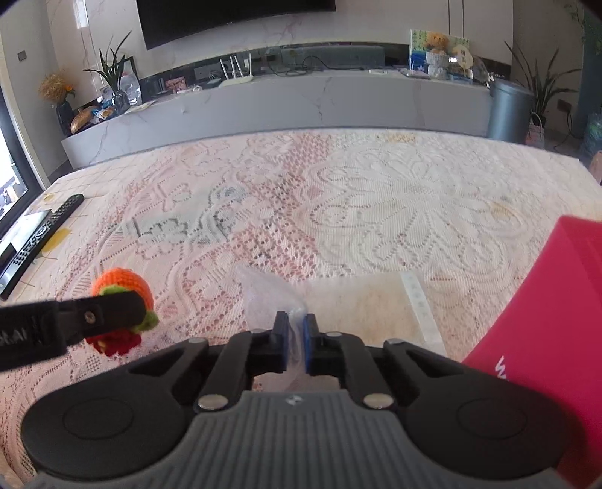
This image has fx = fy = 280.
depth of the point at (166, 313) The depth is 19.0cm.
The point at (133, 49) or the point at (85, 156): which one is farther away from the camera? the point at (85, 156)
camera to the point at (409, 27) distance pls Close to 113.8cm.
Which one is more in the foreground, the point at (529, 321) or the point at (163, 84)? The point at (529, 321) sits closer.
